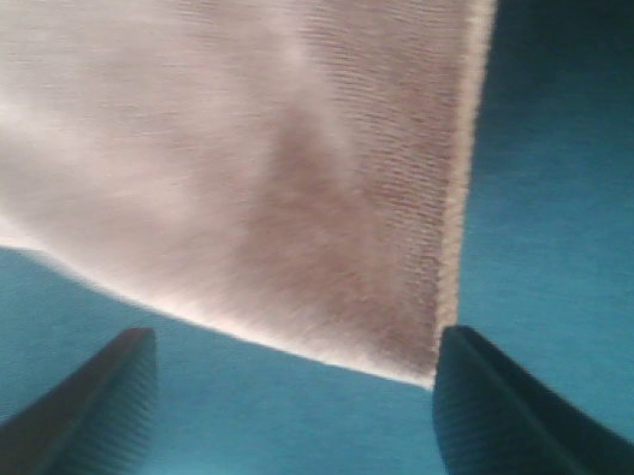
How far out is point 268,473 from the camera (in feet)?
1.07

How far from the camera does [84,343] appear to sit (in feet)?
0.96

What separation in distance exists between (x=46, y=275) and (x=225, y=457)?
0.13 meters

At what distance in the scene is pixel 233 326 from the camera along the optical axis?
27.9 centimetres

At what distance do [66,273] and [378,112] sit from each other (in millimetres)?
158

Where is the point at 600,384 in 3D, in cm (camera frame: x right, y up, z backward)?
(12.9, -6.6, -28.3)

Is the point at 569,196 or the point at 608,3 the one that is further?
the point at 569,196

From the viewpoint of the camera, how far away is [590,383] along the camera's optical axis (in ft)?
0.93

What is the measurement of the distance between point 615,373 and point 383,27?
0.19 metres

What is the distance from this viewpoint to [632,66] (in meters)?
0.22

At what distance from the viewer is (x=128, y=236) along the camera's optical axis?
0.26 metres

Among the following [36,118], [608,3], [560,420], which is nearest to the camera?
[560,420]

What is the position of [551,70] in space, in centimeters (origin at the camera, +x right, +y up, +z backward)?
(8.4, 6.0, -21.9)

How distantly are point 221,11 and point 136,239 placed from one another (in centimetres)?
10.5

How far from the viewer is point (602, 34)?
0.697ft

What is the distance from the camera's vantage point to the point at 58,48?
225mm

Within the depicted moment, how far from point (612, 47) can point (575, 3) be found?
0.02 m

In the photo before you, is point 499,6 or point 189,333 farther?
point 189,333

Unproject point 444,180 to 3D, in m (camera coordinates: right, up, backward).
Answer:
(0.050, 0.022, -0.240)

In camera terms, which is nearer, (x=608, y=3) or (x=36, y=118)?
(x=608, y=3)

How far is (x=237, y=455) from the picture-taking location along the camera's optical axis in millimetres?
321

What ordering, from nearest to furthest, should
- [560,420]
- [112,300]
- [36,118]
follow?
1. [560,420]
2. [36,118]
3. [112,300]

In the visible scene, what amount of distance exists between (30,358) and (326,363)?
0.15 m
